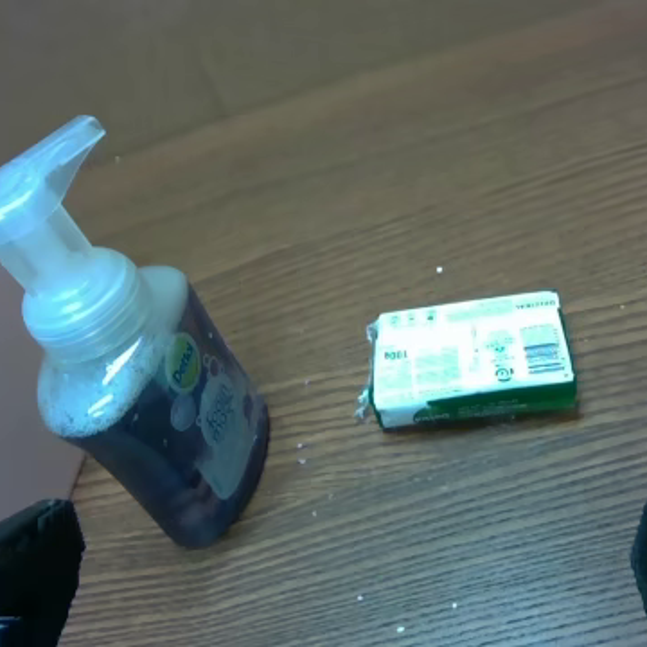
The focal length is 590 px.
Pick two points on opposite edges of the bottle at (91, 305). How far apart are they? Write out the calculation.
Physical span ≈ 16.8 cm
Edge pixels: (7, 163), (225, 531)
Apparent span = √((225 - 7)² + (531 - 163)²) = 428 px
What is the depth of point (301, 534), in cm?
25.0
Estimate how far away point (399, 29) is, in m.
0.550
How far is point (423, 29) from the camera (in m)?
0.552
